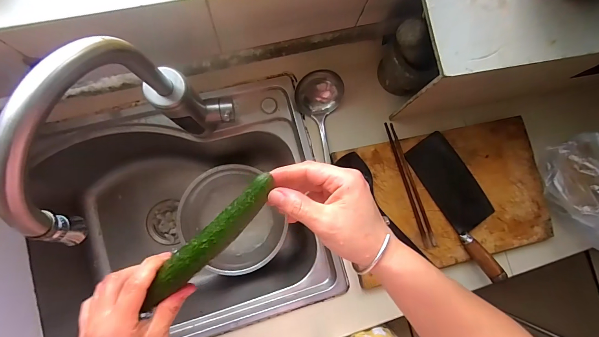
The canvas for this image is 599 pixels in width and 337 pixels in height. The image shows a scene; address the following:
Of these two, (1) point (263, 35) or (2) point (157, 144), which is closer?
(1) point (263, 35)

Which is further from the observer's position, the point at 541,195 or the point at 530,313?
the point at 530,313

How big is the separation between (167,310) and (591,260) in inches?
34.85

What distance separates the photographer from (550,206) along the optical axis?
0.588 m

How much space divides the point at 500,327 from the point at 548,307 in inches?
29.39

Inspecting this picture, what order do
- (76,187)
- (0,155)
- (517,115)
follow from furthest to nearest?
(76,187) > (517,115) > (0,155)

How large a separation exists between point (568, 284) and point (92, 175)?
1193mm

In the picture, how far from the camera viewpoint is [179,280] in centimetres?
31.5

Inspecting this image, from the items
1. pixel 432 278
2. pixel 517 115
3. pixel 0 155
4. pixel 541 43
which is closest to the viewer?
pixel 0 155

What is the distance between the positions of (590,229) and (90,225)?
1.061 m

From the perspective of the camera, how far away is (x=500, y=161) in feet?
1.941

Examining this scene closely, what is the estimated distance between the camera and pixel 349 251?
0.874ft

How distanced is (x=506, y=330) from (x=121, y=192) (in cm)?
80.5

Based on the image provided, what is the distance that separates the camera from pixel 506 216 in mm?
587

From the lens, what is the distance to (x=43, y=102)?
220 millimetres

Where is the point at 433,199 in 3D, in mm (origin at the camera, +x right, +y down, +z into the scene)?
(267, 62, 592)

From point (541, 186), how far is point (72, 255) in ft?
3.313

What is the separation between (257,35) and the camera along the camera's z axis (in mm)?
560

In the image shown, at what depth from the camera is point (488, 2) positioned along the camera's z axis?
0.434 meters

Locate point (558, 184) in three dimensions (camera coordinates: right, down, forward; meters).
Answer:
(0.476, 0.029, 0.539)

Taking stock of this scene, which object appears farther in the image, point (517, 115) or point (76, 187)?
point (76, 187)

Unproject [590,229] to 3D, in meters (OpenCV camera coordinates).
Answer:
(0.557, 0.116, 0.556)

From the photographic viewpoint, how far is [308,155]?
58.9 centimetres
